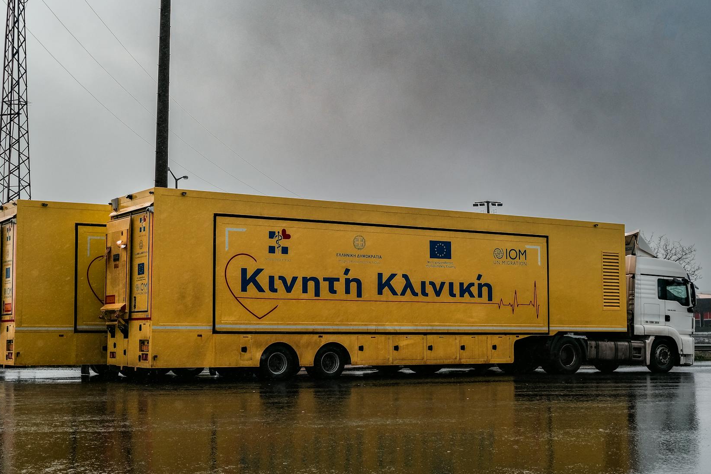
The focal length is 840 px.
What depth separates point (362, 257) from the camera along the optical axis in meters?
19.2

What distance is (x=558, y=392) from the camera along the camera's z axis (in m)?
15.3

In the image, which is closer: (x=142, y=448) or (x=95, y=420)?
(x=142, y=448)

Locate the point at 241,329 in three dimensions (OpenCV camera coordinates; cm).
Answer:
(-235, 191, 1739)

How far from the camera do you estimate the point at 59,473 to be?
695 cm

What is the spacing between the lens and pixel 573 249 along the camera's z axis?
22293 millimetres

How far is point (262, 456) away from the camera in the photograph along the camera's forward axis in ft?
25.8

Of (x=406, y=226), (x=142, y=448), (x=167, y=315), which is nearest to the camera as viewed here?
(x=142, y=448)

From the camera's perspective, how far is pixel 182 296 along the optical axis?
16865 mm

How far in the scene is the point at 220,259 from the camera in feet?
57.1

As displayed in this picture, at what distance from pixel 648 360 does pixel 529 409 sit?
11.9 meters

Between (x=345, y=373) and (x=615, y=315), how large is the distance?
24.7ft

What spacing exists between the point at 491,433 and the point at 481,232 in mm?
11640

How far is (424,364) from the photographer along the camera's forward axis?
65.1ft

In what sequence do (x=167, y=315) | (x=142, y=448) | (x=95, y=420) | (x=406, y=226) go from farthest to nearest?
(x=406, y=226) > (x=167, y=315) > (x=95, y=420) > (x=142, y=448)

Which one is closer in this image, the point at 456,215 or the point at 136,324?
the point at 136,324

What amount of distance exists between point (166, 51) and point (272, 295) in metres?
7.86

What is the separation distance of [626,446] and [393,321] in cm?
1085

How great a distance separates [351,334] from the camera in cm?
1882

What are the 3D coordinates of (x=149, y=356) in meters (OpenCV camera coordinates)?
(-4.02, 2.33, 16.40)

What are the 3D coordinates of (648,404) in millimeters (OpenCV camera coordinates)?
(4587, 2618, 13240)

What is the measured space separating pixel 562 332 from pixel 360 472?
51.6 ft
